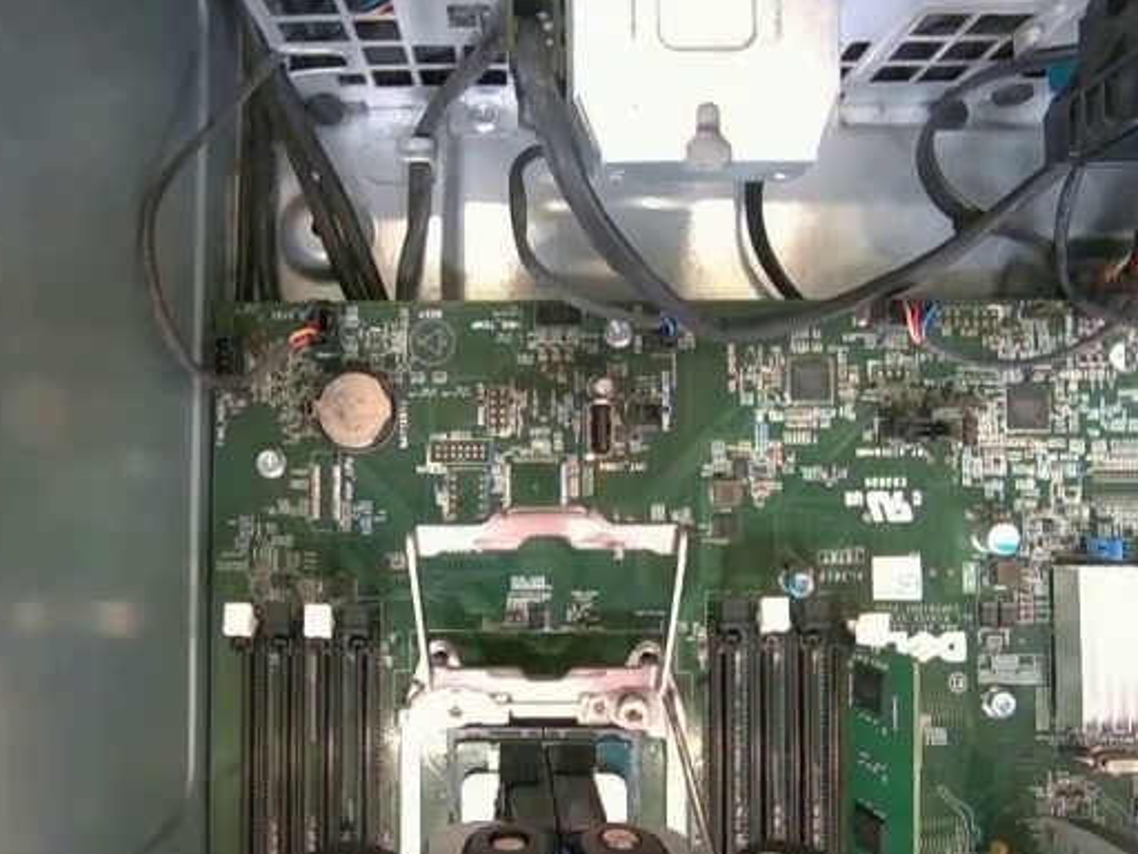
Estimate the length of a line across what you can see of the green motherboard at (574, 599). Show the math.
Actual size ≈ 23.1 cm
Endpoints: (212, 592), (1101, 611)
Size in pixels = √((1101 − 212)² + (611 − 592)²) = 889 px
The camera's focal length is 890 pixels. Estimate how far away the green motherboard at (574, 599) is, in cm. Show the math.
Depth = focal length × actual size ÷ size in pixels = 890 × 23.1 ÷ 889 = 23.1 cm
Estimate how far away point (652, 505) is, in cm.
23.7
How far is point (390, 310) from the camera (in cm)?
24.3
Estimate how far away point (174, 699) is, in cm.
22.2
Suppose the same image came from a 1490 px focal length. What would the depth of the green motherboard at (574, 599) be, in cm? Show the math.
Depth = focal length × actual size ÷ size in pixels = 1490 × 23.1 ÷ 889 = 38.7 cm
